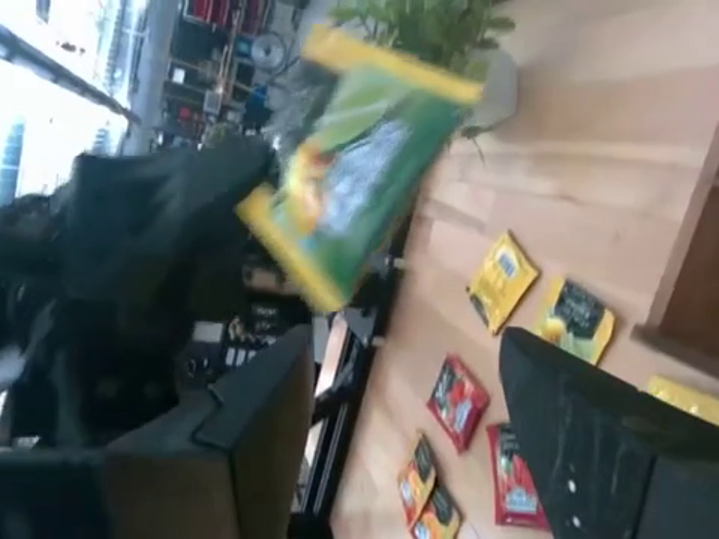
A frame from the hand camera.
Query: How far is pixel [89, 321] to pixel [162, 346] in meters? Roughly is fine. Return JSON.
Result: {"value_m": 0.03}
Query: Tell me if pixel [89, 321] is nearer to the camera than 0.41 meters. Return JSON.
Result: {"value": true}
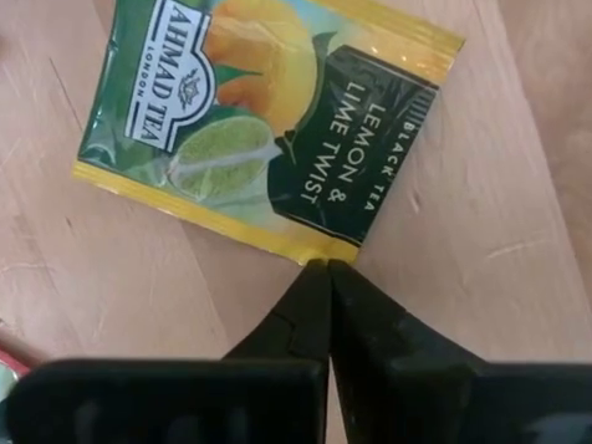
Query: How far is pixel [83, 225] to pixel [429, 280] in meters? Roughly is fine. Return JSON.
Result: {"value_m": 0.09}
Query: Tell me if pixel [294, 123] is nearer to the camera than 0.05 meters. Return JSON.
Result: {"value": false}
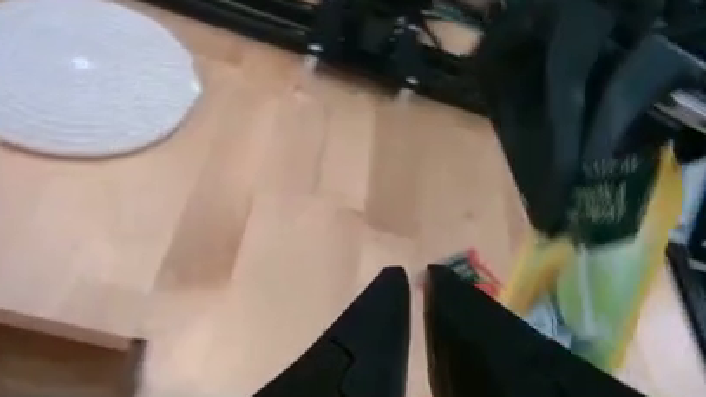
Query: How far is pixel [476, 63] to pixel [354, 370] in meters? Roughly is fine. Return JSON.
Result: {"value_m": 0.18}
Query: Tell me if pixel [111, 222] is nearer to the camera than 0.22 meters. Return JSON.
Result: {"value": false}
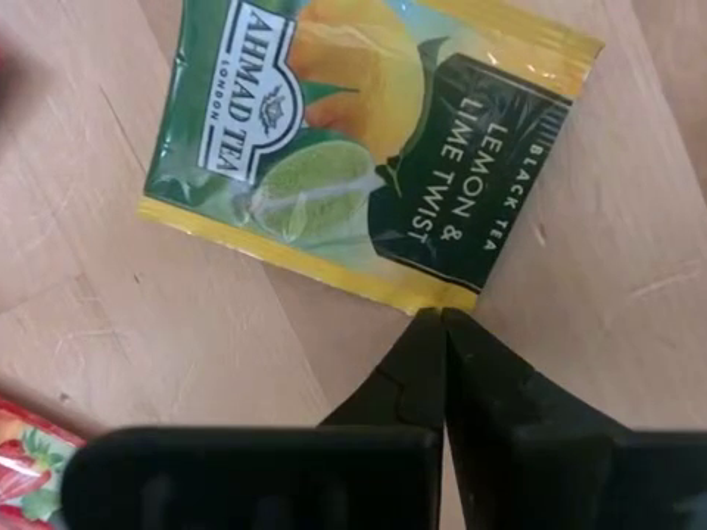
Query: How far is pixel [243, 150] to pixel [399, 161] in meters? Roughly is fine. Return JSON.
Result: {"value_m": 0.03}
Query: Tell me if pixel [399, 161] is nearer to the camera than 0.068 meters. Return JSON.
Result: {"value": false}
